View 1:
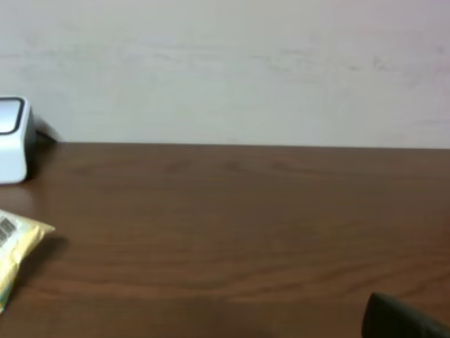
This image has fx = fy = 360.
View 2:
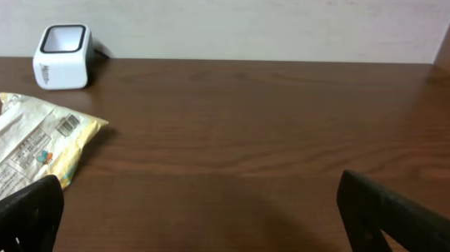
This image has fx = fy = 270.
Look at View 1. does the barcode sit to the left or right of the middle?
left
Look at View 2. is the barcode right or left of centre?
left
